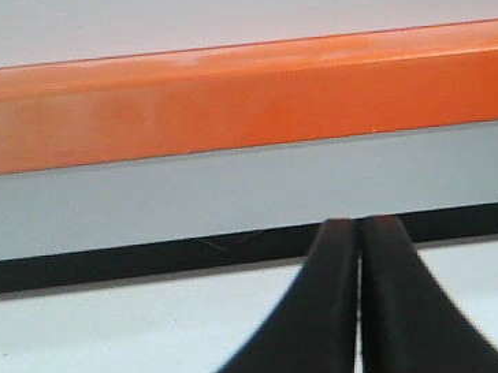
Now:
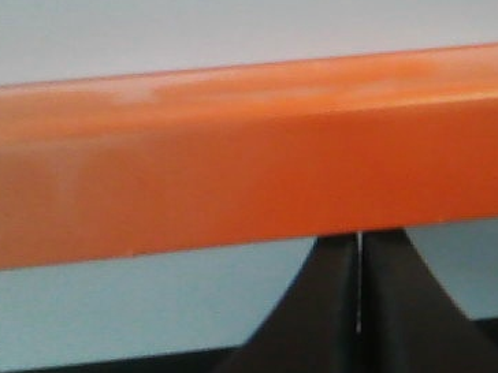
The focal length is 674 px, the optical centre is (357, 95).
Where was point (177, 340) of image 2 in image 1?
[210, 235]
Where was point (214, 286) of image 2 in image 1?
[235, 197]
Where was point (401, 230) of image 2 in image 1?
on the gripper
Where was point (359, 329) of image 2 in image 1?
on the gripper
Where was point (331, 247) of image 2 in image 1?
on the gripper
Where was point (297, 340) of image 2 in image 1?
on the gripper
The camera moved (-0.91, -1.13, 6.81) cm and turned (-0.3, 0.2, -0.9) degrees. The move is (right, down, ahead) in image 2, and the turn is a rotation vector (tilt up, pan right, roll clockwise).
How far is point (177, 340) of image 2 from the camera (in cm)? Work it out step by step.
Same point in image 1: (210, 235)
Lens distortion: small
Corrected for the turn = (210, 235) rotated by (0.3, -0.2, 0.9) degrees = (206, 229)
Shift in y = 229 − 340 = -111 px
Pixels from centre = 229 − 95 = 134 px
Depth = (focal length × move down − pixels from centre × move ahead) ÷ shift = (674 × (-1.13) − 134 × 6.81) ÷ (-111) = (-761.62 − 912.54) ÷ (-111) = -1674.16 ÷ (-111) = 15.1 cm
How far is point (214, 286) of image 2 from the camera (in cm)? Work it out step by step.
Same point in image 1: (235, 197)
Lens distortion: small
Corrected for the turn = (235, 197) rotated by (0.3, -0.2, 0.9) degrees = (231, 192)
Shift in y = 192 − 286 = -94 px
Pixels from centre = 192 − 95 = 97 px
Depth = (focal length × move down − pixels from centre × move ahead) ÷ shift = (674 × (-1.13) − 97 × 6.81) ÷ (-94) = (-761.62 − 660.57) ÷ (-94) = -1422.19 ÷ (-94) = 15.1 cm
